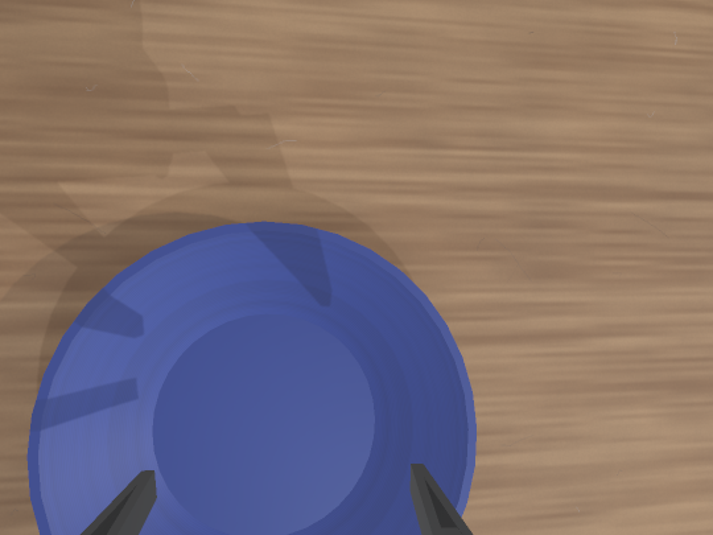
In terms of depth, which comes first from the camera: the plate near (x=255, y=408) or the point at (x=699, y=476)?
plate near (x=255, y=408)
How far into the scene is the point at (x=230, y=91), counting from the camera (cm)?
17.1
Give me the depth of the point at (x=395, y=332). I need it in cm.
16.5
